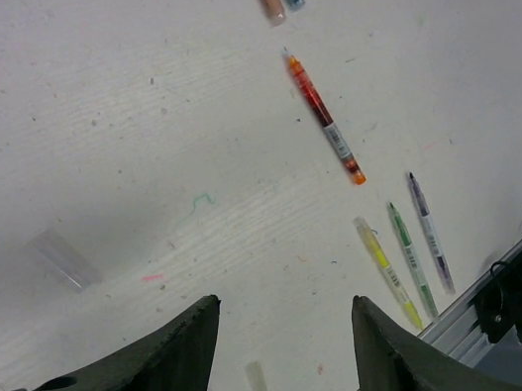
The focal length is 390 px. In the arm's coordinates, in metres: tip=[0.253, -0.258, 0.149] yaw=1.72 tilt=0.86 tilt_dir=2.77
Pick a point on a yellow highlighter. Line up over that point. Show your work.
Yellow highlighter: pixel (364, 230)
Where the gripper would land: (195, 247)
Offset right in the image ≈ 0.148 m
Offset up in the image ≈ 0.004 m
Image right, in the arm's axes = (cos(yaw), sin(yaw)) = (cos(1.72), sin(1.72)) = (-0.149, 0.989)
Image up, in the arm's axes = (-sin(yaw), cos(yaw)) = (-0.989, -0.149)
Move = offset right × image right + offset up × image up = 0.148 × (-0.149, 0.989) + 0.004 × (-0.989, -0.149) = (-0.026, 0.146) m
Goal = tip + move = (0.253, -0.258) + (-0.026, 0.146) = (0.227, -0.112) m
Distance to move = √((-0.026)² + 0.146²) = 0.148 m
Lined up already (within 0.02 m)? 0.148 ≥ 0.02, so no
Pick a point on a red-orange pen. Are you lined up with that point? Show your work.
Red-orange pen: pixel (304, 84)
Where the gripper would land: (195, 247)
Offset right in the image ≈ 0.083 m
Offset up in the image ≈ 0.119 m
Image right, in the arm's axes = (cos(yaw), sin(yaw)) = (cos(1.72), sin(1.72)) = (-0.149, 0.989)
Image up, in the arm's axes = (-sin(yaw), cos(yaw)) = (-0.989, -0.149)
Move = offset right × image right + offset up × image up = 0.083 × (-0.149, 0.989) + 0.119 × (-0.989, -0.149) = (-0.130, 0.064) m
Goal = tip + move = (0.253, -0.258) + (-0.130, 0.064) = (0.123, -0.194) m
Distance to move = √((-0.130)² + 0.064²) = 0.145 m
Lined up (within 0.02 m)? 0.145 ≥ 0.02, so no
